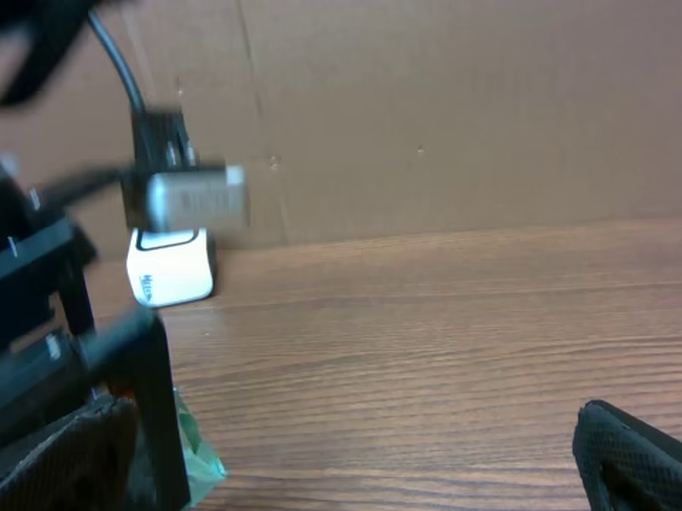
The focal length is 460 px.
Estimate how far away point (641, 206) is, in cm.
59.0
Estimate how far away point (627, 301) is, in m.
0.431
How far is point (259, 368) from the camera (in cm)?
40.9
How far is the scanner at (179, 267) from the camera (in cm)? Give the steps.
Actual size ~ 9.5 cm
Endpoints: (126, 270), (214, 266)
Apparent size = sqrt((214 - 126)**2 + (270 - 266)**2) = 88 px
Distance = focal length * actual size / apparent size = 460 * 9.5 / 88 = 49.7 cm
